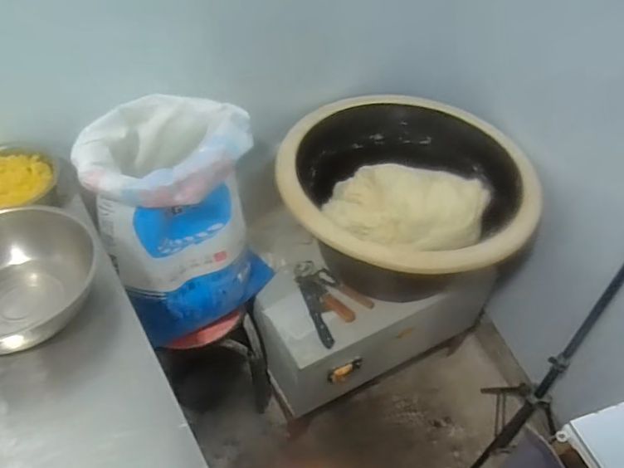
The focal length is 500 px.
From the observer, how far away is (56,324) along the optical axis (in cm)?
77.4

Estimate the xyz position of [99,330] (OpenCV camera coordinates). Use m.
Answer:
(-0.334, 0.152, 0.795)

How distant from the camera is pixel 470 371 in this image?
1.692 m

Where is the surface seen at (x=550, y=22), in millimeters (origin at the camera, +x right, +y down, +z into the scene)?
(483, -427, 1020)

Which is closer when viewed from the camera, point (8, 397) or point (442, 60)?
point (8, 397)

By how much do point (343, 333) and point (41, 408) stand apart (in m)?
0.705

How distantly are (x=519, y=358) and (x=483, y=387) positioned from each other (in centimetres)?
22.5

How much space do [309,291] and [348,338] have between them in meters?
0.156

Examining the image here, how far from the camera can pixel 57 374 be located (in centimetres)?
74.8

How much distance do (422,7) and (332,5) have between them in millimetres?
240

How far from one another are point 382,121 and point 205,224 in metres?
0.666

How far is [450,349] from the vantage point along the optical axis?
5.583 ft

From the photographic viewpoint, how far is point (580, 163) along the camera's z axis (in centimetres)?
109.4

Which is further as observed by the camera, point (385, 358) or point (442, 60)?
point (385, 358)

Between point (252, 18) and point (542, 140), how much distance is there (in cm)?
81.7

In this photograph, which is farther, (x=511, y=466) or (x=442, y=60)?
(x=442, y=60)

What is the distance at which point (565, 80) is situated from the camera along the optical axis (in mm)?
1052

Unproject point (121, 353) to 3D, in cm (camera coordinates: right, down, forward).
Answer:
(-28.8, 18.1, 76.2)

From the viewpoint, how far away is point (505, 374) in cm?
168.8

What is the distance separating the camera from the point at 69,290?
85.1 centimetres

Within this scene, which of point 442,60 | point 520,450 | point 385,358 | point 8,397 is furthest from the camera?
point 385,358

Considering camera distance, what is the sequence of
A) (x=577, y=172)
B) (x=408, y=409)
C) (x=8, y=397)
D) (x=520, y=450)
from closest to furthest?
1. (x=8, y=397)
2. (x=520, y=450)
3. (x=577, y=172)
4. (x=408, y=409)

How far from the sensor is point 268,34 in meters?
1.403
